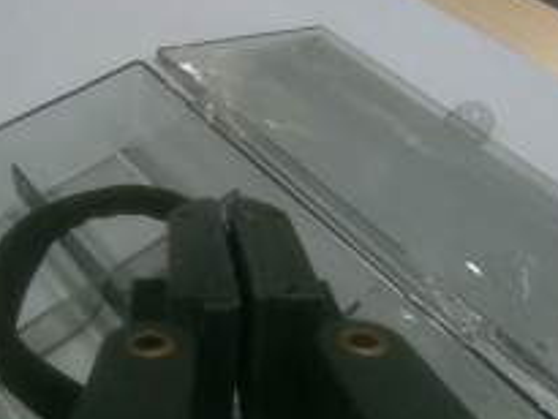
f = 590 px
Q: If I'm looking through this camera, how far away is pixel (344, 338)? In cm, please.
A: 7.3 cm
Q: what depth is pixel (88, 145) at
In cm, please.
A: 23.2 cm
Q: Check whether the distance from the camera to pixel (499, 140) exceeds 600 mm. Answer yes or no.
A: no
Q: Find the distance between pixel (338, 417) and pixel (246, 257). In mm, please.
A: 28 mm
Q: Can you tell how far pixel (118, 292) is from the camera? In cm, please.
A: 19.3 cm
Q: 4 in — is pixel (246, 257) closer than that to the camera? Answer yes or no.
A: yes
